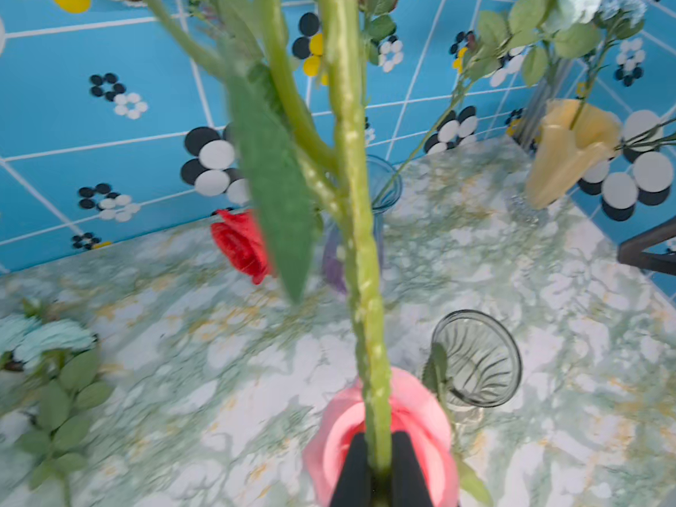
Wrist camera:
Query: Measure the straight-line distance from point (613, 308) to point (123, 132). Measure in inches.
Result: 35.0
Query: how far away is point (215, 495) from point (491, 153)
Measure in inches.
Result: 33.9
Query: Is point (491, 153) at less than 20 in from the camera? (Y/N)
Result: N
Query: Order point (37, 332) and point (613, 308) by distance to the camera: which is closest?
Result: point (37, 332)
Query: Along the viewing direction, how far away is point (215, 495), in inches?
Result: 20.0
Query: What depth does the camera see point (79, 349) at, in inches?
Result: 23.1
